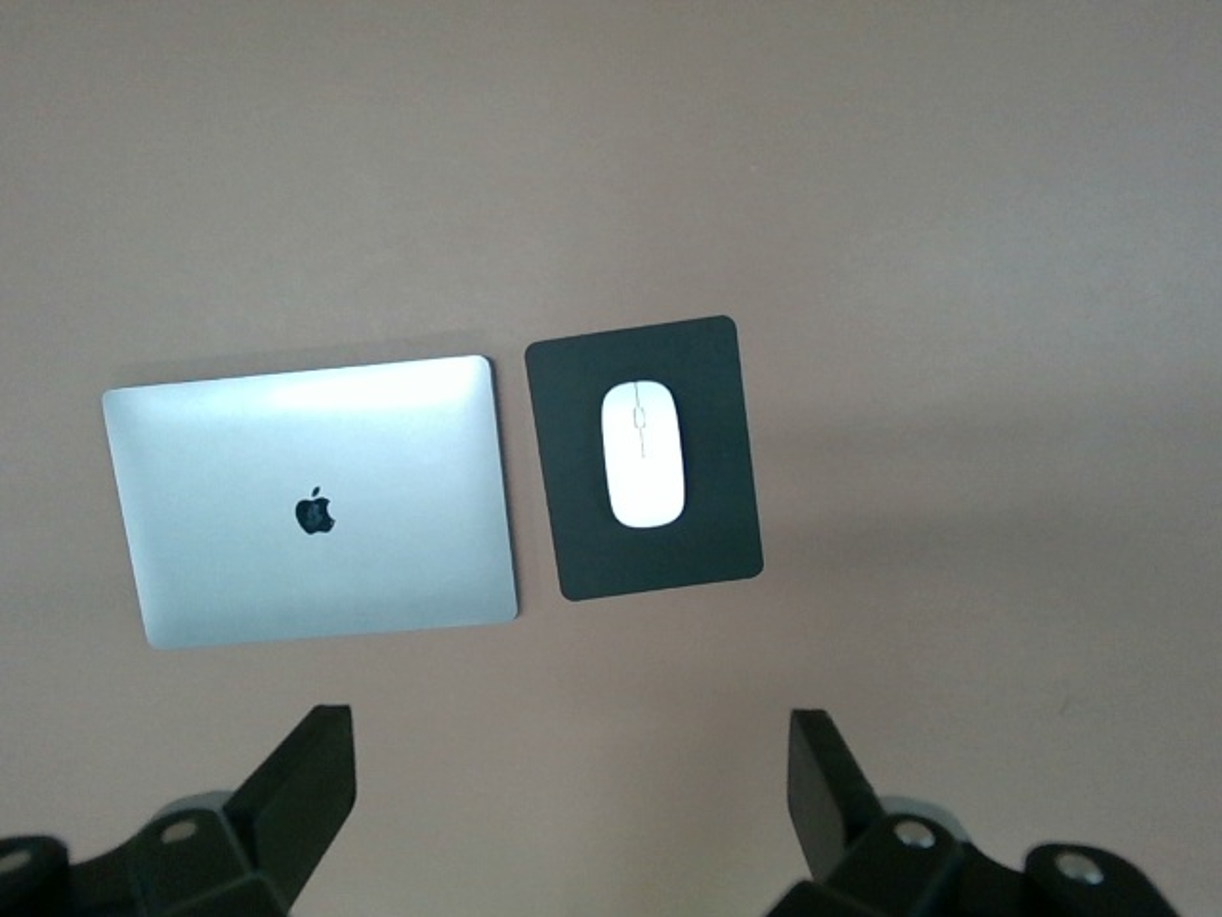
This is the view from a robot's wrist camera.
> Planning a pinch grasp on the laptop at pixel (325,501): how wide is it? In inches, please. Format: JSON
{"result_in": 8.2}
